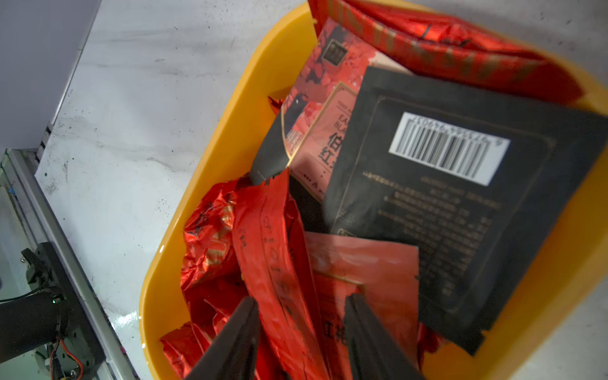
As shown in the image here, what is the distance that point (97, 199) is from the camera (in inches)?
11.25

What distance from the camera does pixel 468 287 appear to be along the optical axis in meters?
0.080

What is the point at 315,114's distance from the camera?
0.107 meters

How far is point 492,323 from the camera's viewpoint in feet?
0.255

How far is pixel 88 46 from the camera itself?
0.309 m

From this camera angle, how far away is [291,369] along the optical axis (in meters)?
0.108

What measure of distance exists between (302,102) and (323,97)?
1.1 cm

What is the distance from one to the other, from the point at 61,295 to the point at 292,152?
1.300 ft

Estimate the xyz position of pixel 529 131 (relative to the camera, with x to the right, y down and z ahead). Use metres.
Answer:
(0.078, -0.017, 0.072)

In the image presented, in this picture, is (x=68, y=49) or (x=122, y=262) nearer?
(x=122, y=262)

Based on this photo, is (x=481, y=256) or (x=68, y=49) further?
(x=68, y=49)

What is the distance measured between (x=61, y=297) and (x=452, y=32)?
18.63 inches

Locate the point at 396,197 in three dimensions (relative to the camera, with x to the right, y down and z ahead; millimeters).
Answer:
(41, 5, 90)

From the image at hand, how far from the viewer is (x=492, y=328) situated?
0.083 m

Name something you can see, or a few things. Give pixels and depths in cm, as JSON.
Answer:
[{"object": "barcode", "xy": [449, 153], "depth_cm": 8.2}, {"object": "red sachet", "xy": [273, 250], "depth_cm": 9.7}]

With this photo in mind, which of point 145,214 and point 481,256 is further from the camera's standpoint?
point 145,214

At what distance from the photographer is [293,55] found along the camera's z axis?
12.4 cm

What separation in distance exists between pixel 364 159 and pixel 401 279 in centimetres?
4.9
